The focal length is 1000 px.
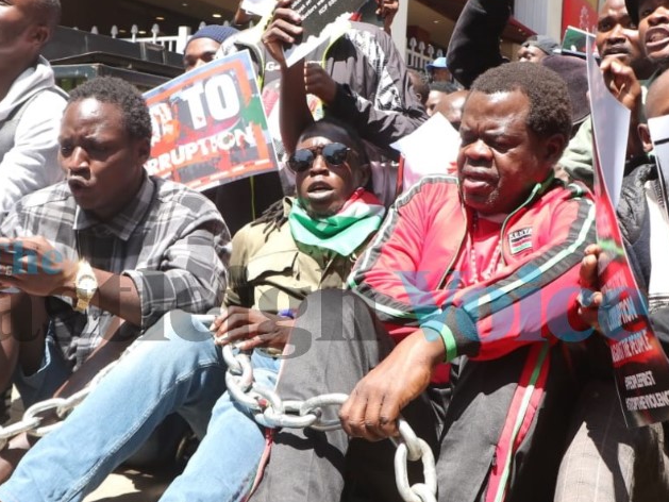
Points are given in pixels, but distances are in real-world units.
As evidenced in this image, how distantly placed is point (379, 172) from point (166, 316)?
124 centimetres

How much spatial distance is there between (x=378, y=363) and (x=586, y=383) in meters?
0.53

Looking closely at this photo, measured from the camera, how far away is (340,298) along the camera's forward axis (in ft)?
8.46

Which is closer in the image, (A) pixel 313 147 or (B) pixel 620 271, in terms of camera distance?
(B) pixel 620 271

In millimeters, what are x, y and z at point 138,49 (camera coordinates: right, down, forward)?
(-1393, -1436, 7060)

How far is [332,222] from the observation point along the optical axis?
11.3ft

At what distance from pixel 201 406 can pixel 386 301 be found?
2.34 ft

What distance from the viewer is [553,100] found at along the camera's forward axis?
2736 millimetres

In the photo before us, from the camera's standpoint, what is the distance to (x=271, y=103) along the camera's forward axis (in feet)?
14.2

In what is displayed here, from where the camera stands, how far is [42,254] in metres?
2.83

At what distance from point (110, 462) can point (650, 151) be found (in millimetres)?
1848

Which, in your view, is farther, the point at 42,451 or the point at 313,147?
the point at 313,147

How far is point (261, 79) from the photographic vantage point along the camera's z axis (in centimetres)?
447

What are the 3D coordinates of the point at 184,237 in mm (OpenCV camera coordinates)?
(-493, -44, 3257)

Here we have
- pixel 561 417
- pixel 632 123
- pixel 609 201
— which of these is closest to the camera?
pixel 609 201

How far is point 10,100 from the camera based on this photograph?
384cm

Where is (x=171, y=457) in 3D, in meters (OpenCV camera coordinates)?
(-0.57, 0.73, 3.48)

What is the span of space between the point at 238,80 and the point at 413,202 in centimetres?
159

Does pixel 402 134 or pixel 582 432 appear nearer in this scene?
pixel 582 432

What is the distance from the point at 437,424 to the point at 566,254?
21.6 inches

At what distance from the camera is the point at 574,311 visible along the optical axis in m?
2.44

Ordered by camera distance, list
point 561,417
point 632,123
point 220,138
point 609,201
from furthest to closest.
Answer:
point 220,138
point 632,123
point 561,417
point 609,201

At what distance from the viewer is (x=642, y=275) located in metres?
2.84
